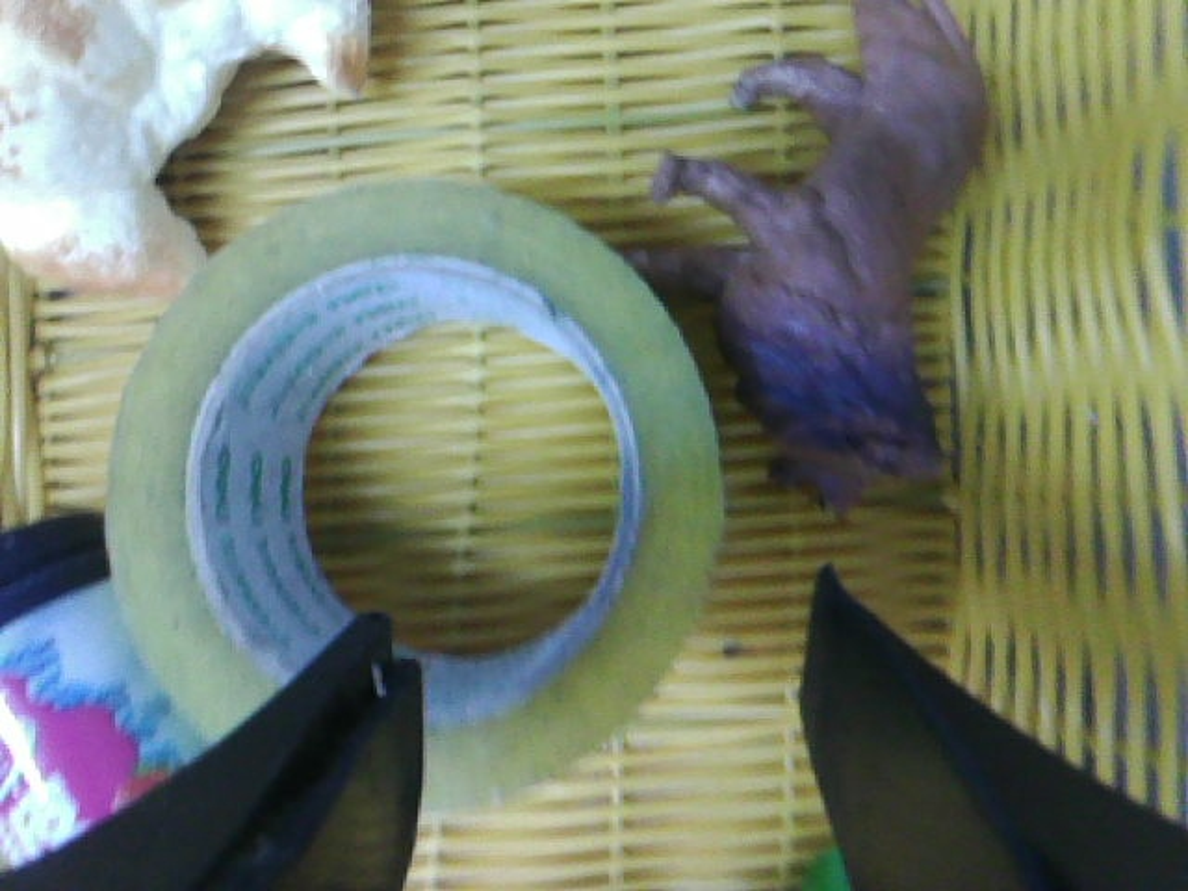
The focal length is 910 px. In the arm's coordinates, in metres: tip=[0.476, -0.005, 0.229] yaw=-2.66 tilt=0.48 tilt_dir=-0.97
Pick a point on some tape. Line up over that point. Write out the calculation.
Tape: pixel (413, 481)
Going straight down, the gripper lands at: (626, 637)
Gap right in the picture ≈ -0.052 m
Gap up in the picture ≈ 0.032 m
Picture right, in the arm's axes = (cos(yaw), sin(yaw)) = (cos(-2.66), sin(-2.66)) = (-0.886, -0.463)
Picture up, in the arm's axes = (-sin(yaw), cos(yaw)) = (0.463, -0.886)
Move = gap right · picture right + gap up · picture up = -0.052 · (-0.886, -0.463) + 0.032 · (0.463, -0.886) = (0.061, -0.004) m
Target = tip + move = (0.476, -0.005) + (0.061, -0.004) = (0.537, -0.009) m
Length of the move = √(0.061² + (-0.004)²) = 0.061 m
Lined up before moving (within 0.02 m)? 0.061 ≥ 0.02, so no
